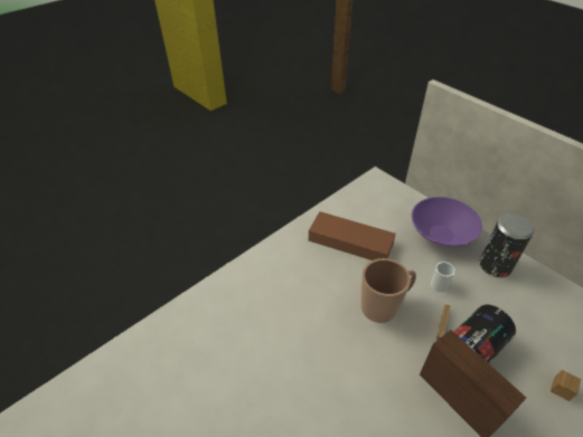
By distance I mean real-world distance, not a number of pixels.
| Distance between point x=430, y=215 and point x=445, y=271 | 170 mm |
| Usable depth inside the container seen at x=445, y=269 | 44 mm |
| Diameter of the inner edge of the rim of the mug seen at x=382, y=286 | 75 mm |
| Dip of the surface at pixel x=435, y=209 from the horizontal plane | 44° |
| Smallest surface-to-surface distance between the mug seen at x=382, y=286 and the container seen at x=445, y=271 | 49 mm |
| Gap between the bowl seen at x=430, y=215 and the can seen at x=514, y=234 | 23 mm |
